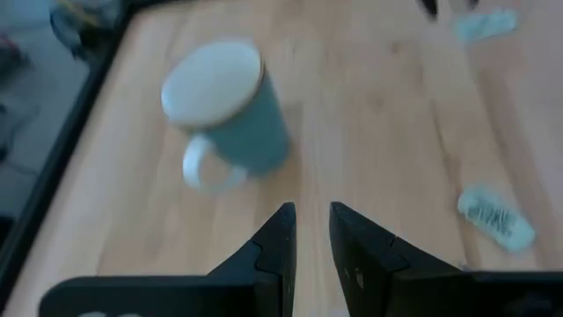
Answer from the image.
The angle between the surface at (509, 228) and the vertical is 90 deg.
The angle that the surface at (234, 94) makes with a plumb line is 89 deg.
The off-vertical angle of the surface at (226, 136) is 3 deg.
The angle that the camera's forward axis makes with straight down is 32 deg.
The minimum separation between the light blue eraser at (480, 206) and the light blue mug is 163 millimeters.
